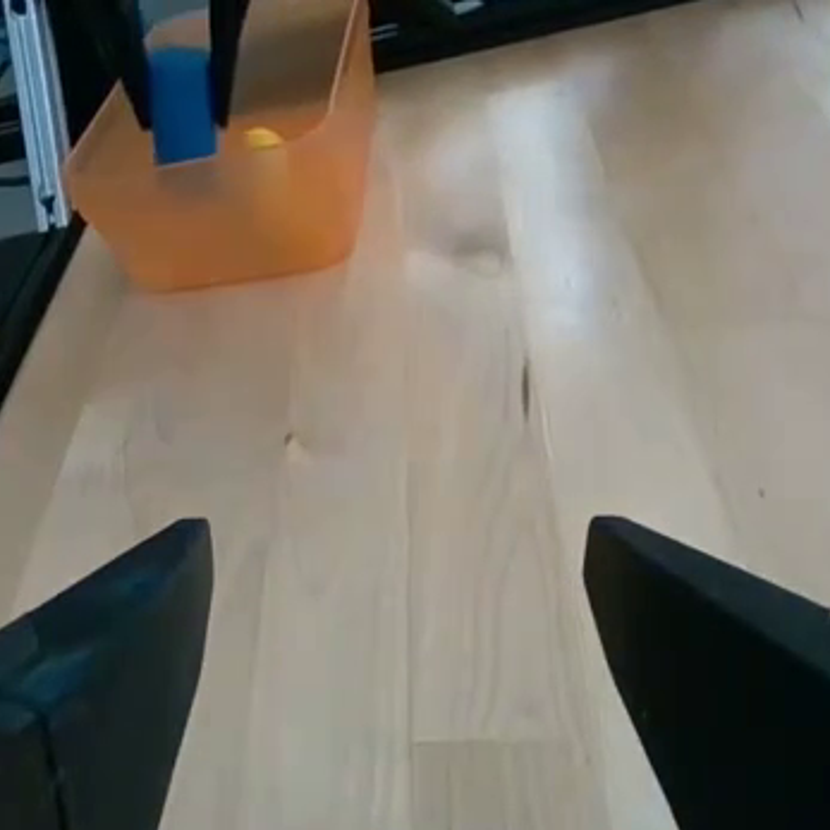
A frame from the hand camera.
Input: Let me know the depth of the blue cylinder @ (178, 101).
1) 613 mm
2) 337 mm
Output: 2
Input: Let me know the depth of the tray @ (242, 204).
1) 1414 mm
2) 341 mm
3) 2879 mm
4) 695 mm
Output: 2
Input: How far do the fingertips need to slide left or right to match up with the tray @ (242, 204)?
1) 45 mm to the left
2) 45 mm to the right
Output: 1
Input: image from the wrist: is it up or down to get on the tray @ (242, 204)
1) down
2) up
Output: 2
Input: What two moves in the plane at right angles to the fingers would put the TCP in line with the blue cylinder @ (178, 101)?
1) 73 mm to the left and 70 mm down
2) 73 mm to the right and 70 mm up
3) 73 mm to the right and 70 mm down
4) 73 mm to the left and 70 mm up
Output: 4
